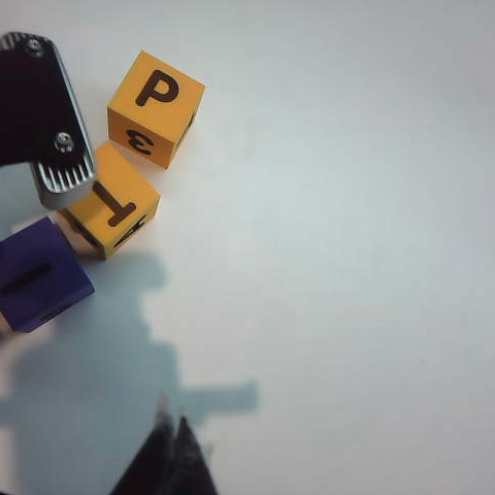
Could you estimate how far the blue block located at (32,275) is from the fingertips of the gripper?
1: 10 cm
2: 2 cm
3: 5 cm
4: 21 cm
4

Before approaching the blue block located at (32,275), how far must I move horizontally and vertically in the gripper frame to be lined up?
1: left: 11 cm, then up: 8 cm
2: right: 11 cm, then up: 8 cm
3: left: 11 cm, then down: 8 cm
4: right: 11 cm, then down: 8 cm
3

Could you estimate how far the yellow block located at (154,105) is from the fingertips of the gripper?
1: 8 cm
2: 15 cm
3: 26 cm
3

